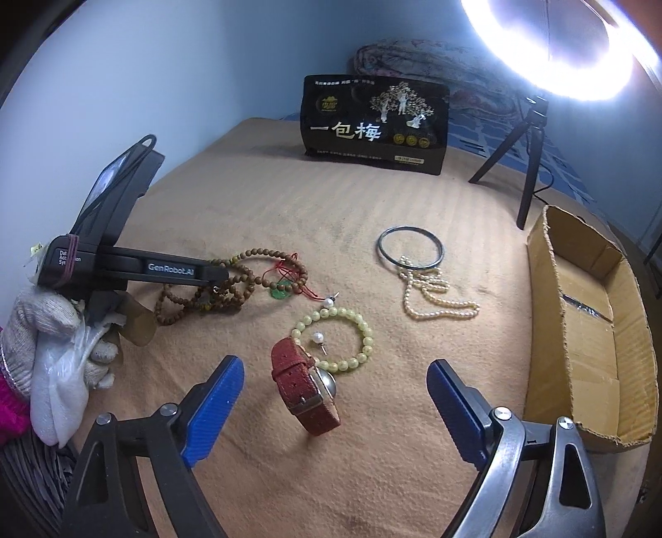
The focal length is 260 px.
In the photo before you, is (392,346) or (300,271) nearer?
(392,346)

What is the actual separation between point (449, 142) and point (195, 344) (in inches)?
25.73

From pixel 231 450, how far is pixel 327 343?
11.4cm

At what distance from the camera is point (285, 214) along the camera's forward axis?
304mm

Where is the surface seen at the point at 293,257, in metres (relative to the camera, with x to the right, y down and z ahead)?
(-0.040, -0.030, 0.251)

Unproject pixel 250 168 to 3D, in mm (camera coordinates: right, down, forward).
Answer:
(-146, -209, 395)

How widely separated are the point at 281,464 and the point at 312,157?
440 millimetres

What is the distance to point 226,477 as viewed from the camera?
0.133m

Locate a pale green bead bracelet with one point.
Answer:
[352, 335]

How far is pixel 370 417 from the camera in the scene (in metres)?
0.162

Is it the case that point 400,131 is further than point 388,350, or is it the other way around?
point 400,131

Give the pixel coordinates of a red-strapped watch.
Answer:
(304, 393)

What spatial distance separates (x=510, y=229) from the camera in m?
0.285

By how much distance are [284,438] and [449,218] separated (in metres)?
0.300

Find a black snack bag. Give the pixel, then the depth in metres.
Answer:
[377, 124], 0.336 metres

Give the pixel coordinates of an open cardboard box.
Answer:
[592, 331]

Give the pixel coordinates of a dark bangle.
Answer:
[410, 248]

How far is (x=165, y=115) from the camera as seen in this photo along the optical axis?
0.358 meters

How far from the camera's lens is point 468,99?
0.721 metres

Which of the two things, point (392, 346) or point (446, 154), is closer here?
point (392, 346)

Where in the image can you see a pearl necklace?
(430, 294)

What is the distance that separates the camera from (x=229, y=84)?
1.480ft

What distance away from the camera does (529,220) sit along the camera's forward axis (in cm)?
30.0
